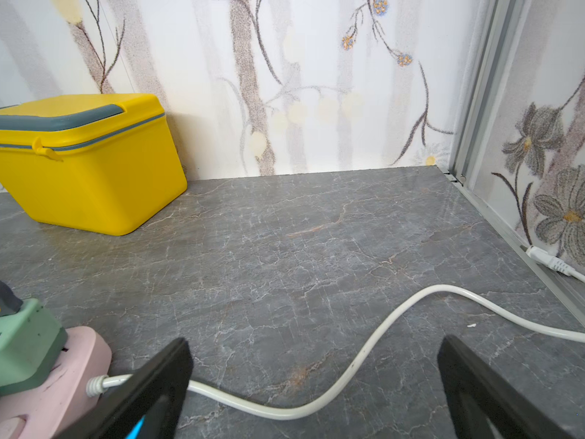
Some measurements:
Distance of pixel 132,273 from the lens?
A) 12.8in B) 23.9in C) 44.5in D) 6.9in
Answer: A) 12.8in
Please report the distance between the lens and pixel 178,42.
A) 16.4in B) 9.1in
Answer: A) 16.4in
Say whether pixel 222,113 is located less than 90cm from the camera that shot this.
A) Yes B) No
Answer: A) Yes
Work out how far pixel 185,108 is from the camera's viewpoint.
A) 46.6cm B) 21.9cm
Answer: A) 46.6cm
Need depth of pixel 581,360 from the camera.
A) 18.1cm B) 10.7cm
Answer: A) 18.1cm
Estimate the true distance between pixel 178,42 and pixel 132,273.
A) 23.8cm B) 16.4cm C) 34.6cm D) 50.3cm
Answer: C) 34.6cm
